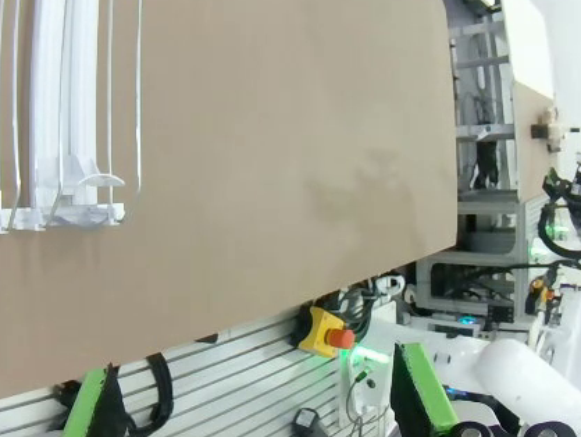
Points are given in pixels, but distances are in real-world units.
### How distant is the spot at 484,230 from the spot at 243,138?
about 2.680 meters

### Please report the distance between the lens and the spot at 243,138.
about 0.610 meters

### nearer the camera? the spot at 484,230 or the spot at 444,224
the spot at 444,224

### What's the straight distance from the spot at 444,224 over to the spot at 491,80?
about 3.715 meters

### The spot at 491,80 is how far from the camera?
about 4.262 meters

